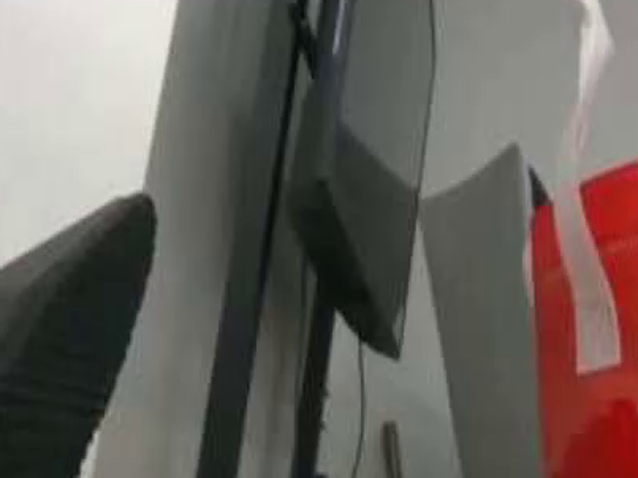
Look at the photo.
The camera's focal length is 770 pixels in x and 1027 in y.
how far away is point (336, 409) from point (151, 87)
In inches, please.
Best guess: 72.1 inches.
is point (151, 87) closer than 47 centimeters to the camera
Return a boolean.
False
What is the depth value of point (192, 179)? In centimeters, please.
I'd say 101.0 centimeters.
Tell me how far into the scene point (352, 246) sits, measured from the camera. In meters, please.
Close to 0.932 meters.
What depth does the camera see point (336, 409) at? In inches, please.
The depth is 103.7 inches.
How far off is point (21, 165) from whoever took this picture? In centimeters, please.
Depth: 93.0 centimeters.
